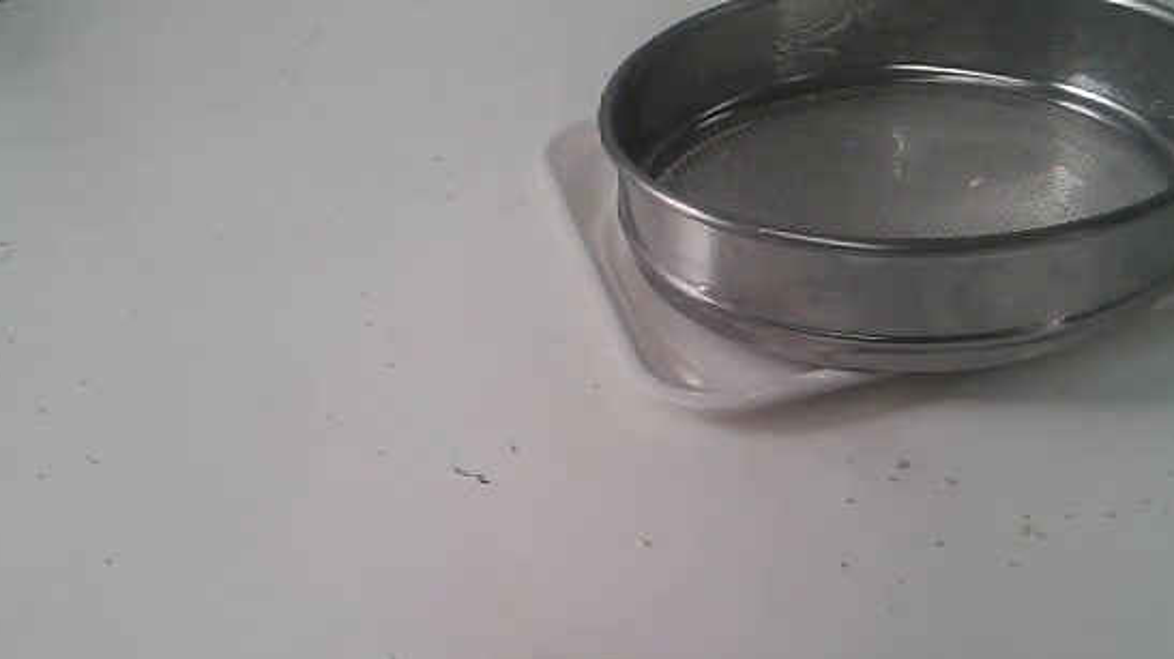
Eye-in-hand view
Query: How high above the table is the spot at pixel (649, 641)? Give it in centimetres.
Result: approximately 0.0 centimetres
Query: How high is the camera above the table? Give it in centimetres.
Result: approximately 22.5 centimetres
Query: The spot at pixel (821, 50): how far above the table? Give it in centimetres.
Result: approximately 2.9 centimetres
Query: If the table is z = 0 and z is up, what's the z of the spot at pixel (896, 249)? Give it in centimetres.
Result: approximately 6.1 centimetres
